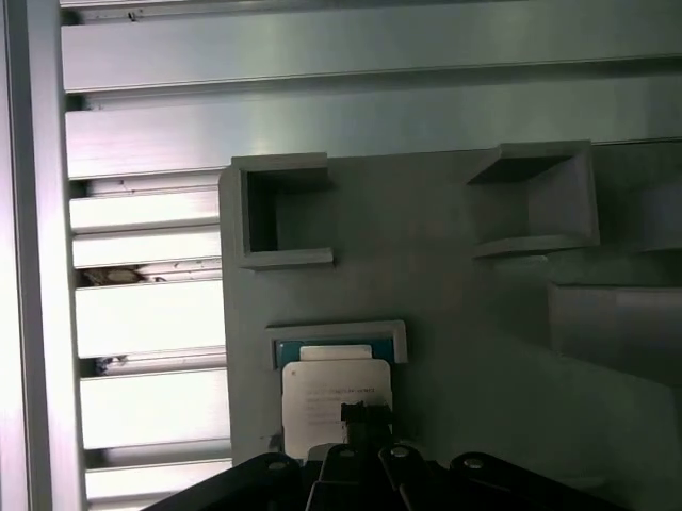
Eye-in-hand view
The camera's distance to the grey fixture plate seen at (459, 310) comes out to 0.183 m.
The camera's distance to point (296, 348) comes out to 0.168 m.
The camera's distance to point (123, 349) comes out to 0.185 m.
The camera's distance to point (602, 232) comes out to 0.186 m.
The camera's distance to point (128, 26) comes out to 0.190 m.
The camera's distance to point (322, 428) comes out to 0.165 m.
